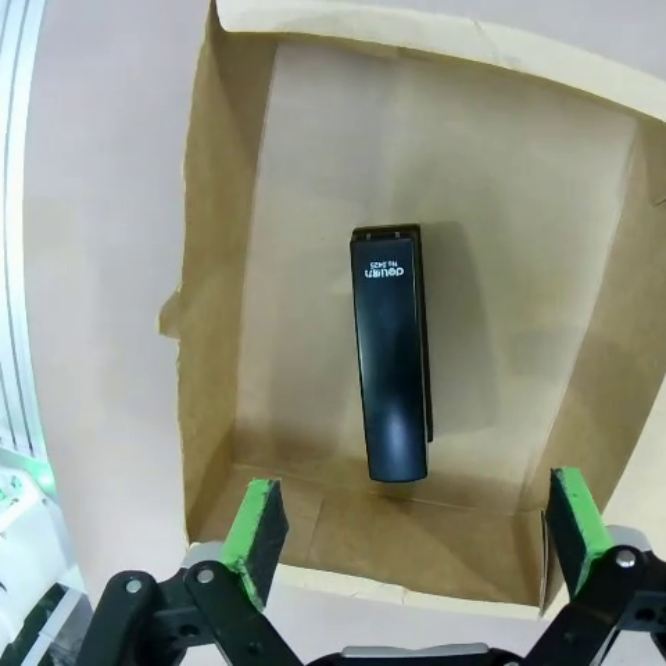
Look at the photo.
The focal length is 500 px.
Question: Which way along the image's horizontal axis does the box at (226, 278) need to go to meet the stapler? Reply with left or right.
Options: right | left
Answer: right

Question: Is the stapler under 2 cm wide?
Options: Yes | No
Answer: No

